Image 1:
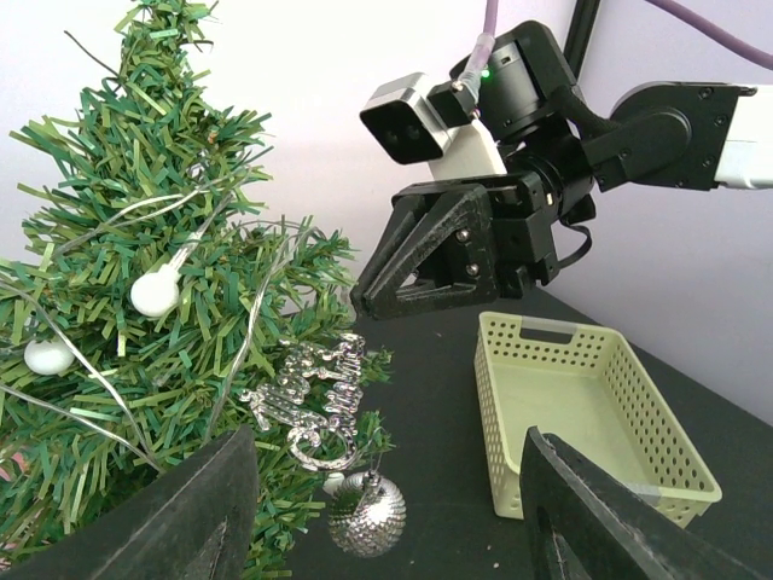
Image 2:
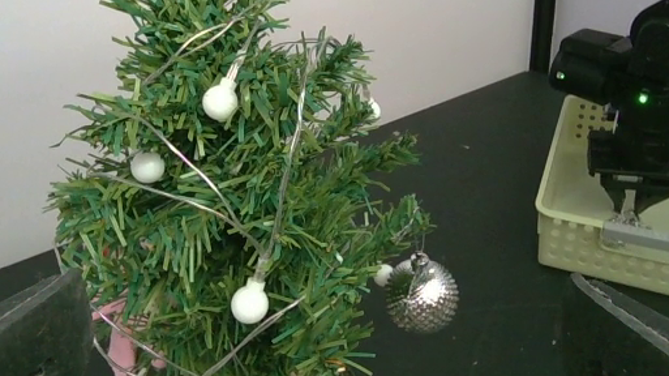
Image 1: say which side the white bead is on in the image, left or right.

left

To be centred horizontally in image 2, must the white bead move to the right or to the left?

right

